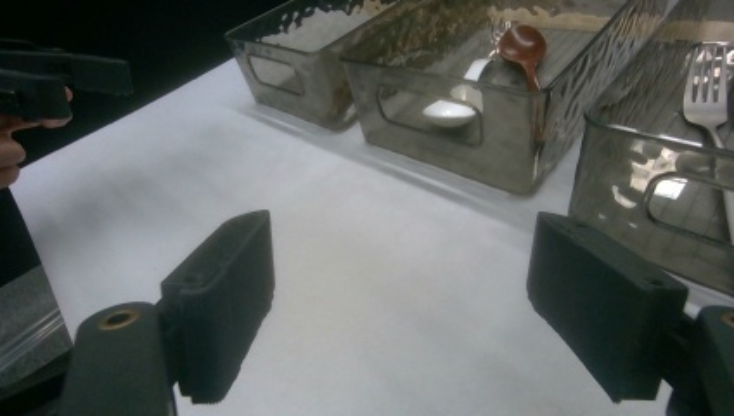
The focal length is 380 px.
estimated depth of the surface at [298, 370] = 195 mm
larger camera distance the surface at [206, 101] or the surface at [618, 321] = the surface at [206, 101]
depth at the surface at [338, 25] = 479 mm
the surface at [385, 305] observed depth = 211 mm
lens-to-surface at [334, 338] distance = 203 mm
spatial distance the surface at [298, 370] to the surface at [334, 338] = 24 mm
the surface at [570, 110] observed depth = 230 mm
